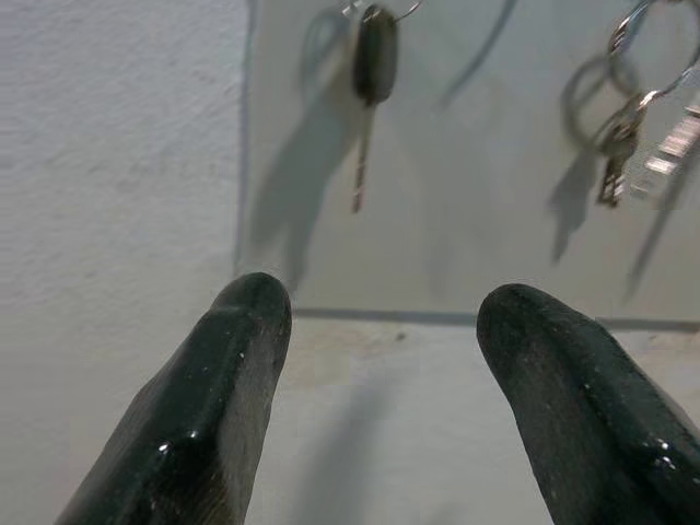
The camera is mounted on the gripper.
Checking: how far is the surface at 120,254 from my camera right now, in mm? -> 226mm
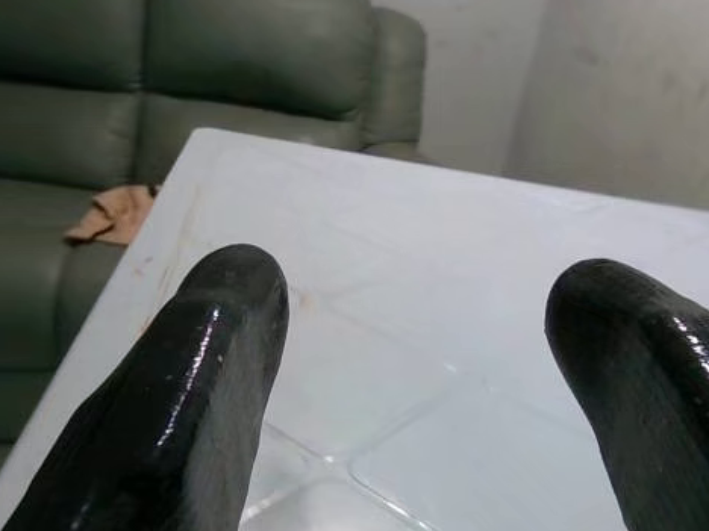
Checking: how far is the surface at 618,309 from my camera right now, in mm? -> 83mm
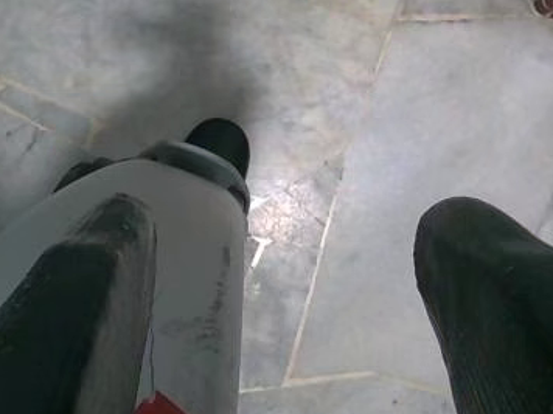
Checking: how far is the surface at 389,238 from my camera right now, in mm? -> 650mm
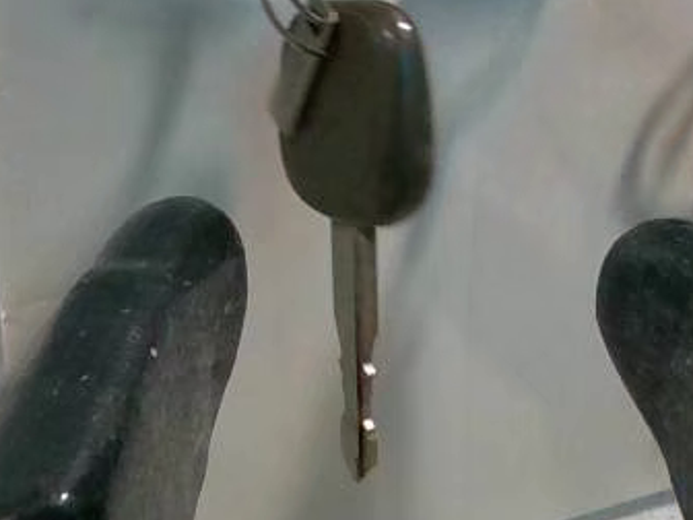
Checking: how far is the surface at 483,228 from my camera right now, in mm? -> 182mm
